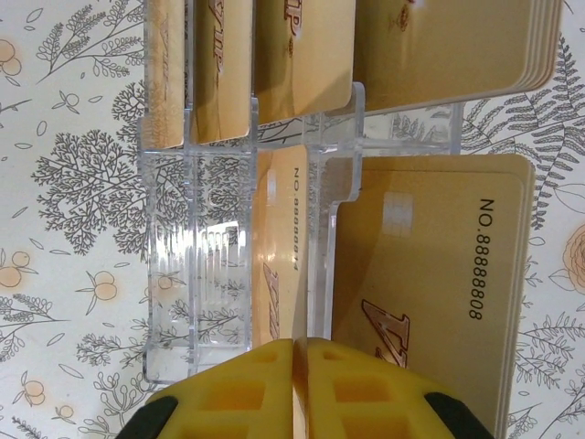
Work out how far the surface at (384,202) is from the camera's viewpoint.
approx. 9.1 centimetres
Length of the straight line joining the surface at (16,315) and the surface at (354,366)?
approx. 18.6 centimetres
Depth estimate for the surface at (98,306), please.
approx. 17.9 centimetres
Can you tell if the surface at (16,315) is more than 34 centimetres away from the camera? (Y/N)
N
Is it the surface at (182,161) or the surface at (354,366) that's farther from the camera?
the surface at (182,161)
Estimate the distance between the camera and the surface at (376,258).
approx. 9.4 centimetres
